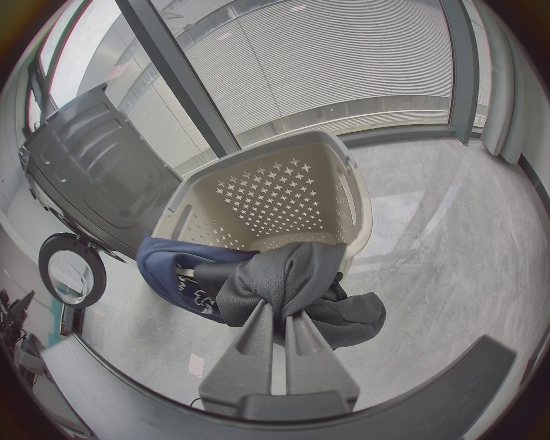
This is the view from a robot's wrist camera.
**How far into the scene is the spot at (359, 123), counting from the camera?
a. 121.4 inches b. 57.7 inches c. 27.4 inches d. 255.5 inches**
c

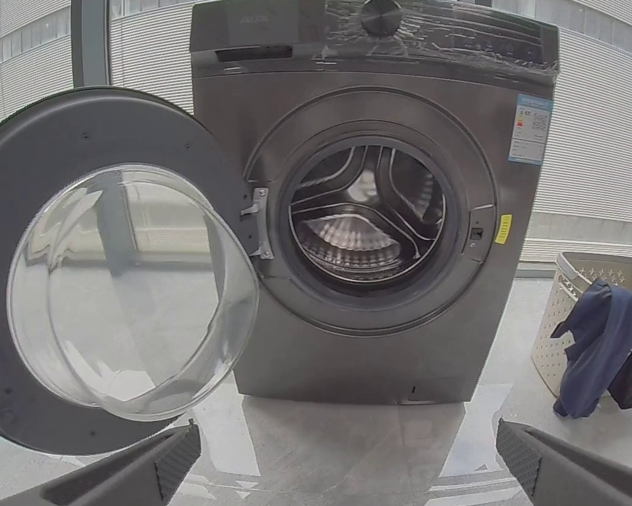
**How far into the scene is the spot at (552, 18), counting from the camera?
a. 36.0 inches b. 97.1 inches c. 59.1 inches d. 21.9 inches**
a

